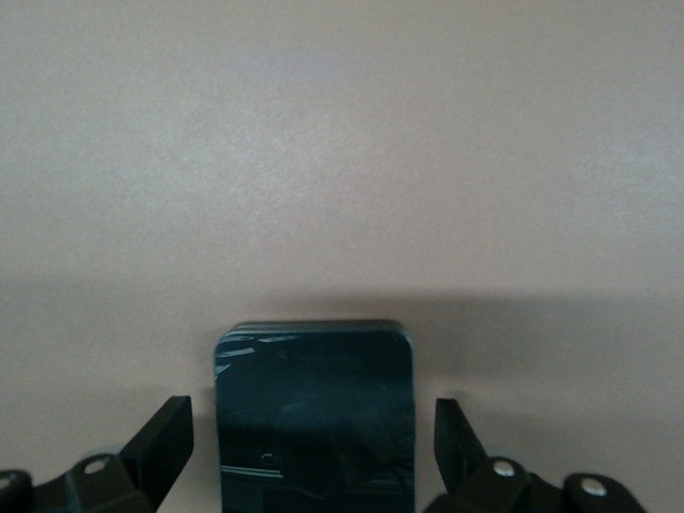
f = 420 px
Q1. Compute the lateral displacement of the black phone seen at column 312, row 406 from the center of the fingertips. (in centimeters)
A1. left 0.1 cm

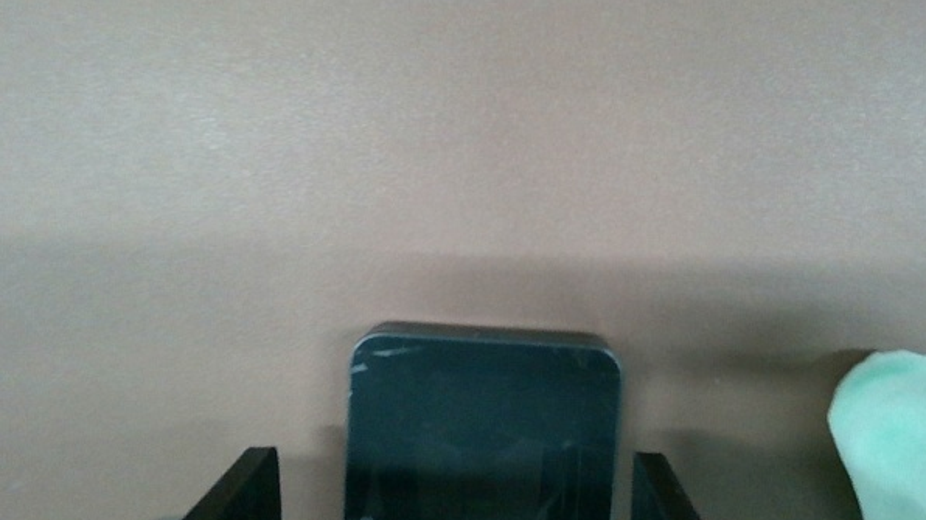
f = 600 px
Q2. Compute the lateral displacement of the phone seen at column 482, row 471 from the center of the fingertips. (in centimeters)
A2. right 0.6 cm

